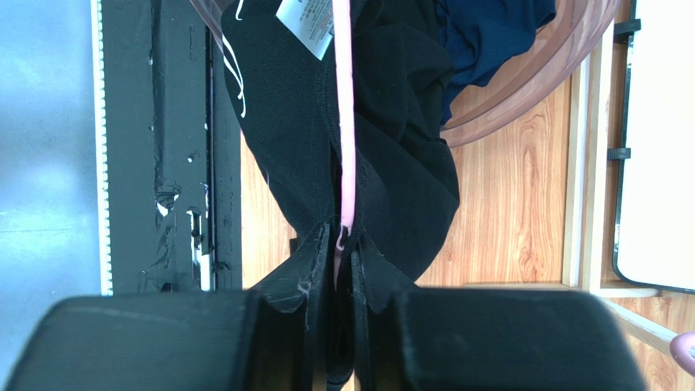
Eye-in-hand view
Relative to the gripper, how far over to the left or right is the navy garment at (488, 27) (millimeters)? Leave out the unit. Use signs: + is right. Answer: 152
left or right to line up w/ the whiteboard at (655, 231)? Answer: right
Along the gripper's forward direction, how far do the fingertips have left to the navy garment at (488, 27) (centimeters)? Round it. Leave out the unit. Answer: 28
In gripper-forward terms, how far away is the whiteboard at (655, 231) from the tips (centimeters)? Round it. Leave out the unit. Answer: 14
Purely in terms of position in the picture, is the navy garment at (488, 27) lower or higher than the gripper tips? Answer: higher
